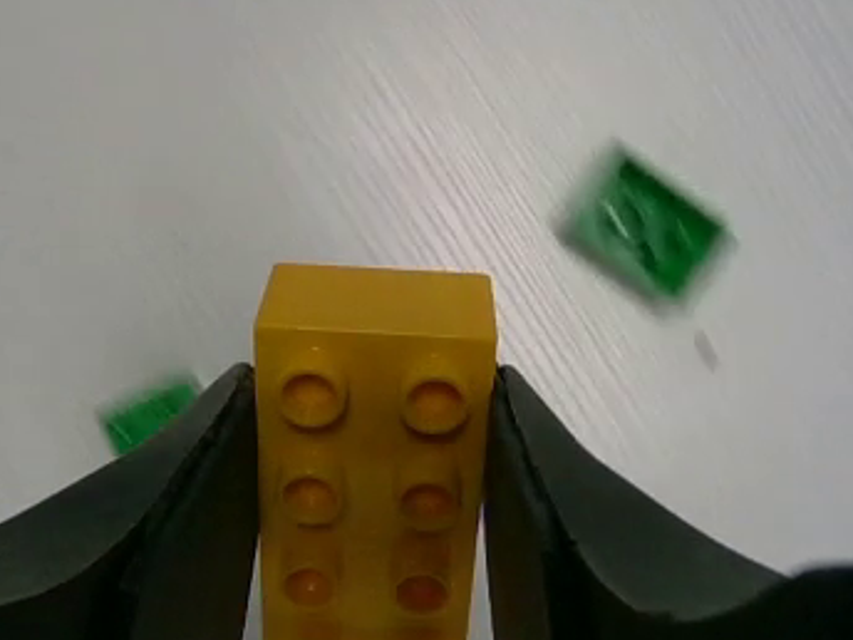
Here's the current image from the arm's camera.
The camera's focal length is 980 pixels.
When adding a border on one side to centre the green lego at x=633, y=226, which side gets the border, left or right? right
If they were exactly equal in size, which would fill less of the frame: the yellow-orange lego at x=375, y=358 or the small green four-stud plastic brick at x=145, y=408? the small green four-stud plastic brick
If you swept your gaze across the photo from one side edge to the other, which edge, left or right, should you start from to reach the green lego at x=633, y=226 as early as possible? right
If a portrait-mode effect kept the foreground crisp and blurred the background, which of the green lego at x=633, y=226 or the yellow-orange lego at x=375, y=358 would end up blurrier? the green lego
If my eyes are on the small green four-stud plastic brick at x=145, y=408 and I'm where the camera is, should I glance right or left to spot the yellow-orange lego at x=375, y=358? right
